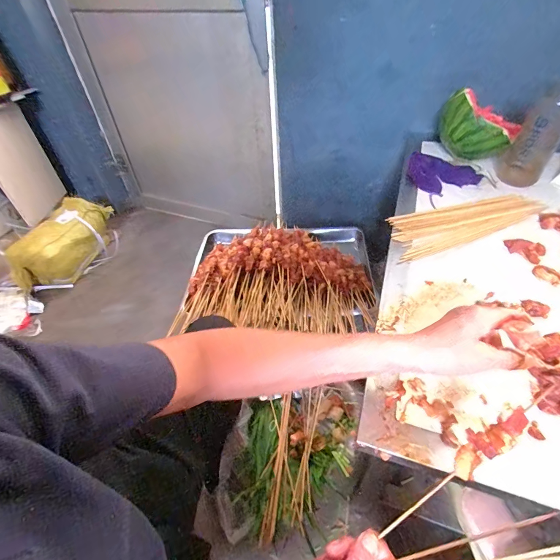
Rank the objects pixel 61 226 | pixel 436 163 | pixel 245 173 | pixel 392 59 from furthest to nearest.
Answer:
1. pixel 245 173
2. pixel 61 226
3. pixel 392 59
4. pixel 436 163

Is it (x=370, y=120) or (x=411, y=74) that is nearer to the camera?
(x=411, y=74)

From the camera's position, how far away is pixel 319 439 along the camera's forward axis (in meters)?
0.618

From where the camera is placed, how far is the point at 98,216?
4.148ft

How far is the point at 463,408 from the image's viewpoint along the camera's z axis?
376mm

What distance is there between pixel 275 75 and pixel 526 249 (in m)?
0.878

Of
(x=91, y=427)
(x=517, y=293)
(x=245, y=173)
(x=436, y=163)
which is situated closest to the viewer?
(x=91, y=427)

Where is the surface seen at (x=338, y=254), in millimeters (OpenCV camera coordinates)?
(147, -65, 804)

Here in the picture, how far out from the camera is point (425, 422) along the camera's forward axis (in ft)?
1.198

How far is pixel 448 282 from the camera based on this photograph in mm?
512

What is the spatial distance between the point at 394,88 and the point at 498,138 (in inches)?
14.92

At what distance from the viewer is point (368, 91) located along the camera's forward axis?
3.170 feet

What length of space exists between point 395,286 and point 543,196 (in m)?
0.431

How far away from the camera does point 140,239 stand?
148.0cm

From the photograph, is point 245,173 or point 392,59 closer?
point 392,59

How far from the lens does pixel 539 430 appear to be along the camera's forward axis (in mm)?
351

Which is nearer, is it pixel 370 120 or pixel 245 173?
pixel 370 120

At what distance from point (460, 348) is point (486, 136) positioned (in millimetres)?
595

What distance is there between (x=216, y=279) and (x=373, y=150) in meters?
0.691

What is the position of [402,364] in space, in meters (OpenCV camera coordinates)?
(0.128, 0.088, 0.335)

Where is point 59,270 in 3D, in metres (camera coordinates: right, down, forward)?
(-0.796, -0.034, 1.152)

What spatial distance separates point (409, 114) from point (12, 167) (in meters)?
1.366

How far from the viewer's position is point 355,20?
0.841 meters
